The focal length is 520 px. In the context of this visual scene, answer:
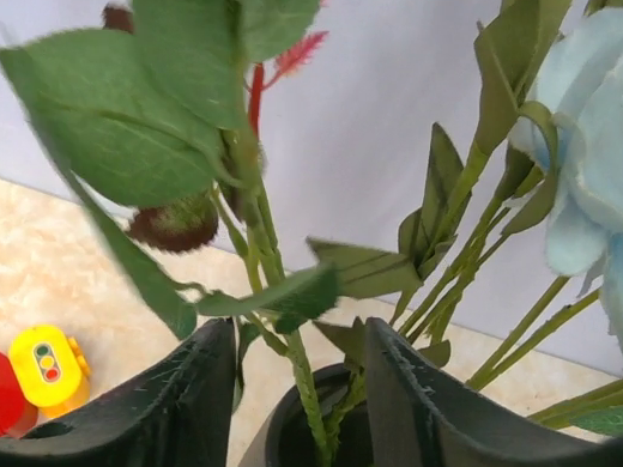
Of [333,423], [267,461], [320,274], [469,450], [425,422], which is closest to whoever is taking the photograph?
[469,450]

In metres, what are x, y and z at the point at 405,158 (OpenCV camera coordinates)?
(0.060, -0.048, 0.335)

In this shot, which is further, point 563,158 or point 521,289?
point 521,289

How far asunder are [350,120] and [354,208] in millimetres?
81

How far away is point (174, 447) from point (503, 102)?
95mm

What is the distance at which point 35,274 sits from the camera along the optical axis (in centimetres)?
42.5

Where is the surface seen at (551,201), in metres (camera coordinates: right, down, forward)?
(0.052, -0.007, 0.113)

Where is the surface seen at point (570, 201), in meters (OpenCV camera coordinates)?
(0.052, -0.006, 0.103)

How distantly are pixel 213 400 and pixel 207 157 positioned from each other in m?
0.068

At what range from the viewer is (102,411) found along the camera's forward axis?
0.267ft

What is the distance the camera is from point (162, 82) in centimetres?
8.1

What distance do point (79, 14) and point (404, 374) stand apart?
30.9cm

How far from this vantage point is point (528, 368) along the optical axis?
1.466 feet

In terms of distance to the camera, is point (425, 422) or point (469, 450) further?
point (425, 422)

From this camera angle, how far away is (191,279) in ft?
1.453

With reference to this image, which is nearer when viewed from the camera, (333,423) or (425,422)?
(425,422)

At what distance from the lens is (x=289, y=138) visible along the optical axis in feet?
1.142

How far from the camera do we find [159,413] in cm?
8.4

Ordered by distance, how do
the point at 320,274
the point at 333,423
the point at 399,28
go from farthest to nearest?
the point at 399,28, the point at 333,423, the point at 320,274

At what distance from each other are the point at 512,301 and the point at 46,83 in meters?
0.404

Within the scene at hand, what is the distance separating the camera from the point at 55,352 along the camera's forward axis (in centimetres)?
36.0

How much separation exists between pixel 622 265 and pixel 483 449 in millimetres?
61

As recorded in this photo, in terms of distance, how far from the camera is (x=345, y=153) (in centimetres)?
34.6
